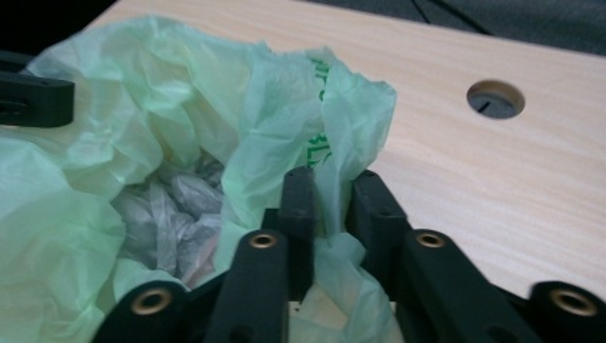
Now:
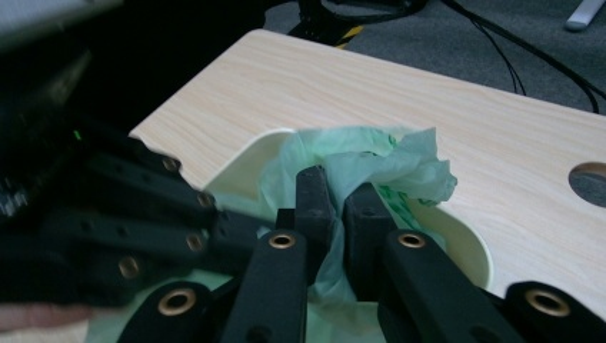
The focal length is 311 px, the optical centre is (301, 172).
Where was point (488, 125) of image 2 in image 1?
[395, 54]
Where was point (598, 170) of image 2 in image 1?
[493, 89]
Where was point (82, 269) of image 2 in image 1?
moved
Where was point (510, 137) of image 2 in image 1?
[416, 64]
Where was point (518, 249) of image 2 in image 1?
[424, 166]
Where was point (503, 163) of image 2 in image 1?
[410, 89]
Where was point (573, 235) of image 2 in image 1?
[471, 146]
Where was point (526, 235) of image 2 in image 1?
[431, 152]
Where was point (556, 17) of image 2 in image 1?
out of view
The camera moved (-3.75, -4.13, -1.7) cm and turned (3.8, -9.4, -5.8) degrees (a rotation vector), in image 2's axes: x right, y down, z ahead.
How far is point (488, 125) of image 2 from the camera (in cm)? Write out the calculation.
Match in image 1: (395, 54)
Lens distortion: small
Corrected for the turn = (395, 54) rotated by (-3.8, 9.4, 5.8) degrees = (462, 83)
Disparity in y = 83 - 125 = -42 px
Pixels from centre = 83 - 172 = -89 px
Depth = (focal length * move down - pixels from centre * move ahead) / disparity = (311 * (-4.13) - (-89) * (-1.7)) / (-42) = (-1284.43 - 151.3) / (-42) = -1435.73 / (-42) = 34.2 cm
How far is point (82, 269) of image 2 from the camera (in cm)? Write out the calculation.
Match in image 1: it moved, so can't triangulate
Depth by eye: about 8.8 cm
